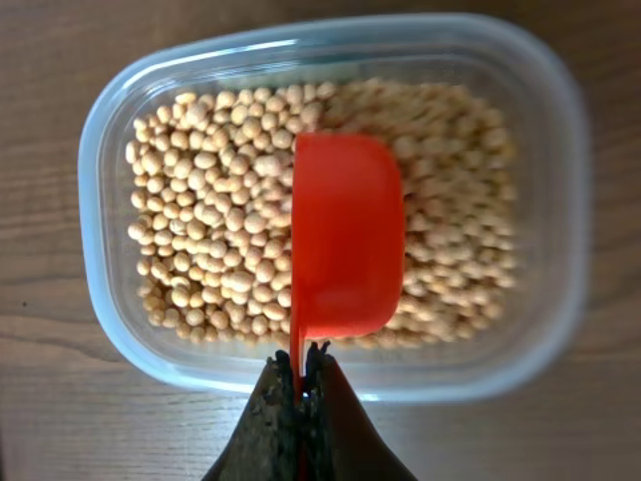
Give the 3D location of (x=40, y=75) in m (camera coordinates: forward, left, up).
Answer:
(0.221, 0.151, 0.089)

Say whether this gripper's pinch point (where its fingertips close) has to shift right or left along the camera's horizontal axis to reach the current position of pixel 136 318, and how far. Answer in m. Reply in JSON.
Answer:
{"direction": "left", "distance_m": 0.060}

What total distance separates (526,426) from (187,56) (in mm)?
214

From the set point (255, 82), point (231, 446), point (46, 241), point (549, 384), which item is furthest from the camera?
point (46, 241)

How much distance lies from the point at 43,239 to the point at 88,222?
0.364 feet

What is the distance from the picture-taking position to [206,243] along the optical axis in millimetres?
158

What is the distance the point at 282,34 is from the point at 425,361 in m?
0.118

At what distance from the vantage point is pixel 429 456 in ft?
0.709

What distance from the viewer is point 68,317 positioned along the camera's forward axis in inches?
9.20

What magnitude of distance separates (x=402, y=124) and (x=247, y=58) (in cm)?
5.7

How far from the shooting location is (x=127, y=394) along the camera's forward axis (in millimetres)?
234

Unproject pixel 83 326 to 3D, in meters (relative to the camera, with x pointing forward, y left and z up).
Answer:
(0.233, 0.133, -0.048)

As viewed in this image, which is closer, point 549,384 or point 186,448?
point 549,384

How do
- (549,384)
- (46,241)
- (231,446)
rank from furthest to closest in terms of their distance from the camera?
(46,241) → (549,384) → (231,446)

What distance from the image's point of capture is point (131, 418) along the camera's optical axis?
23.5 centimetres

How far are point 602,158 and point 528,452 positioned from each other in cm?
13.7

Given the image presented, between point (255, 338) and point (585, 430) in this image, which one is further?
point (585, 430)

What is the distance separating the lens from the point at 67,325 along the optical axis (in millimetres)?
234

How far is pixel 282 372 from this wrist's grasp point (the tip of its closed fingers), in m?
0.009

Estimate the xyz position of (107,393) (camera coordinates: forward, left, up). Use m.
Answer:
(0.236, 0.120, -0.086)

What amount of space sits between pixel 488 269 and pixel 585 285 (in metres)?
0.074

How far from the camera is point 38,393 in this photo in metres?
0.241

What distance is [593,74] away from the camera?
19.0 centimetres

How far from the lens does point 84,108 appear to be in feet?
0.721

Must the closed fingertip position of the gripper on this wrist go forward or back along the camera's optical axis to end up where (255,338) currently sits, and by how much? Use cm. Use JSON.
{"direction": "forward", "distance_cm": 6.4}

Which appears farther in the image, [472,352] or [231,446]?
[472,352]

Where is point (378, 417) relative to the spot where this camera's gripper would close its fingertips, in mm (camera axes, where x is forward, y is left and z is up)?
(122, -36, -53)
